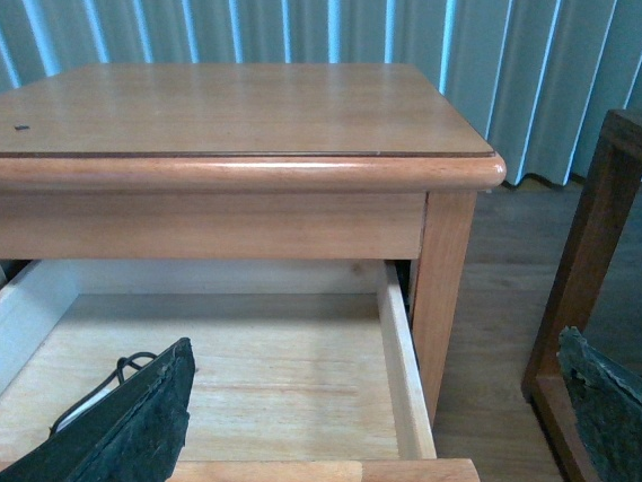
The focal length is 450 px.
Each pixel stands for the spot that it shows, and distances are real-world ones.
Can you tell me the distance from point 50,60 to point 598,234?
1.390 meters

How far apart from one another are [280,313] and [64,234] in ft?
0.709

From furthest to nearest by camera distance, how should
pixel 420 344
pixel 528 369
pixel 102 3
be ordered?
pixel 102 3
pixel 528 369
pixel 420 344

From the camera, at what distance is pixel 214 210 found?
1.125 feet

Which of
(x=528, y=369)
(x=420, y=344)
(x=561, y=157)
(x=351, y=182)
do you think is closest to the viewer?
(x=351, y=182)

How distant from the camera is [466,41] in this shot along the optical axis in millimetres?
1253

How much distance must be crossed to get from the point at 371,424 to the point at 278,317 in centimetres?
15.9

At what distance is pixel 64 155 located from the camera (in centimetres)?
32.5

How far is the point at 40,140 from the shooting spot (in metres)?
0.351

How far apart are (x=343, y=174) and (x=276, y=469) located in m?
0.191

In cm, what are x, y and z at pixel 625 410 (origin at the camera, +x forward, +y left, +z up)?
(7.8, -5.5, -3.0)

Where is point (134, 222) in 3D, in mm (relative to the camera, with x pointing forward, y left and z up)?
(350, 144, 14)

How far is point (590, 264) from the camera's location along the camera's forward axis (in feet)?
1.960

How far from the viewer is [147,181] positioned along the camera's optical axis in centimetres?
31.9

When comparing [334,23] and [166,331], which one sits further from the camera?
[334,23]

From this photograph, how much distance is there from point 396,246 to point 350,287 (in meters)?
0.149

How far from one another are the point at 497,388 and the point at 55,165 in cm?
71.7

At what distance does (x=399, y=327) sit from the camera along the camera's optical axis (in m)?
0.356

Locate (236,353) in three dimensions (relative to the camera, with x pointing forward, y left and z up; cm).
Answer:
(43.1, 8.1, -10.8)

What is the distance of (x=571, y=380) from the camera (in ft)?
0.310

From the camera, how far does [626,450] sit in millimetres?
78

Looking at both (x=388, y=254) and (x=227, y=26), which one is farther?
(x=227, y=26)

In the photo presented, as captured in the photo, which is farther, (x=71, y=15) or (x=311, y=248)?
(x=71, y=15)
